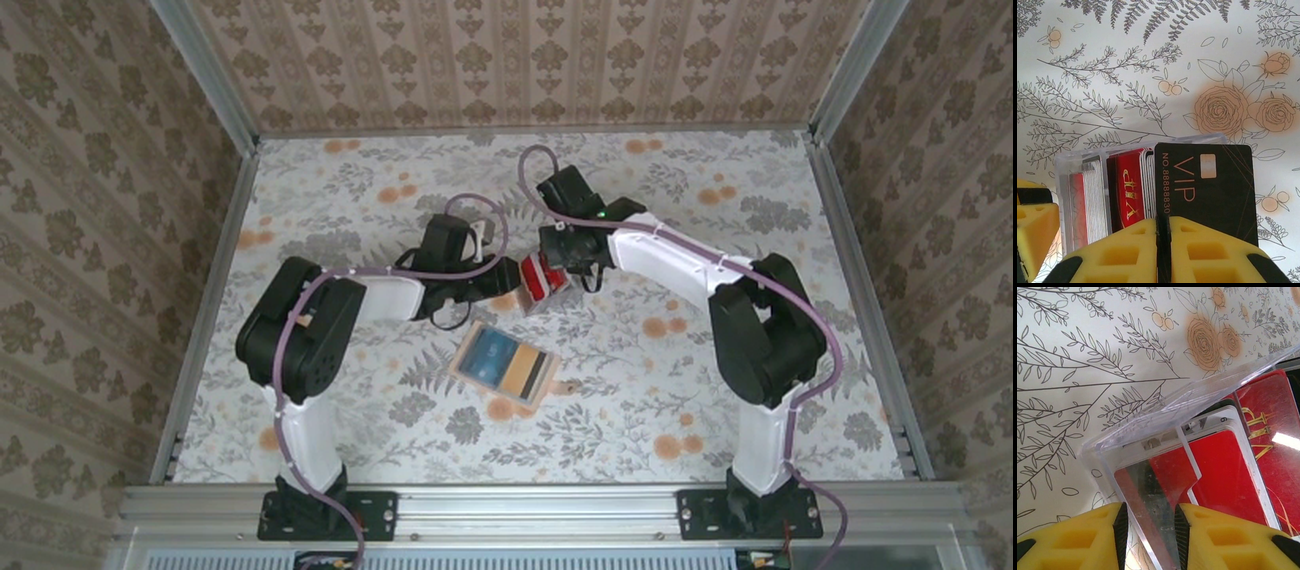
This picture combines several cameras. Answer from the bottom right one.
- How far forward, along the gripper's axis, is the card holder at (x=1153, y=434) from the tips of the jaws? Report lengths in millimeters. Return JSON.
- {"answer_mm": 16}
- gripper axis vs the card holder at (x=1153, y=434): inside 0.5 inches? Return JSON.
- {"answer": false}
